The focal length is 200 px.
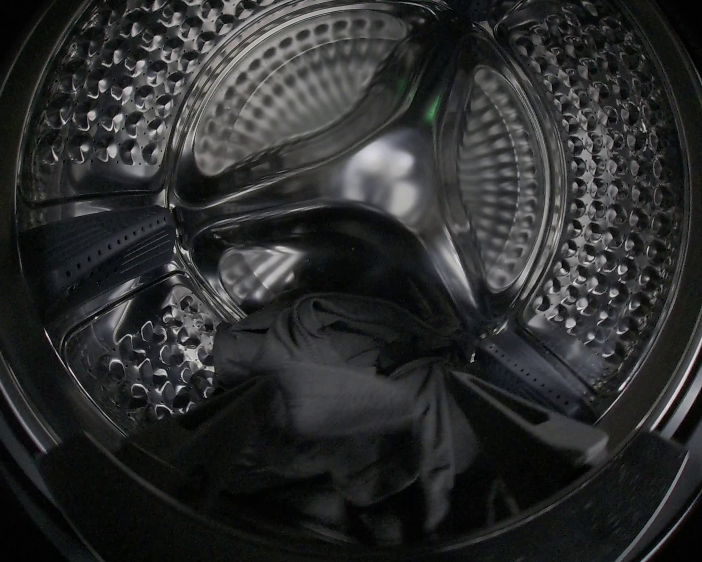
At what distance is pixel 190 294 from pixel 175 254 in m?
0.052

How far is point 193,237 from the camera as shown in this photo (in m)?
0.207

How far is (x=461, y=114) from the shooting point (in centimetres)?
13.7

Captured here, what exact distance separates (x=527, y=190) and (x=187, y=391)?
0.431 metres

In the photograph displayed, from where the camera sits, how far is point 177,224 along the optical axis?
0.193m

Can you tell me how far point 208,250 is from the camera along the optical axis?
0.221 metres

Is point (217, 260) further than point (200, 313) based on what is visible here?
Yes

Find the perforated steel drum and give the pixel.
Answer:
(609,168)

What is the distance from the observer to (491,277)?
0.232m

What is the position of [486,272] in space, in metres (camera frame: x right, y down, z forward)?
(0.173, -0.010, 0.228)

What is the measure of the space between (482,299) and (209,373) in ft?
1.019

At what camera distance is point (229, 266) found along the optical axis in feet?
0.785

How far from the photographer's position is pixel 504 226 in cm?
21.7

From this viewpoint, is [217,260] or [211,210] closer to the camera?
[211,210]

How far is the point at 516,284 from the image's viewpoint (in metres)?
0.222

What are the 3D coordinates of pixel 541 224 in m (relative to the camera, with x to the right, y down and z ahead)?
(0.247, -0.071, 0.193)

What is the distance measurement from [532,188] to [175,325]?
44.2cm
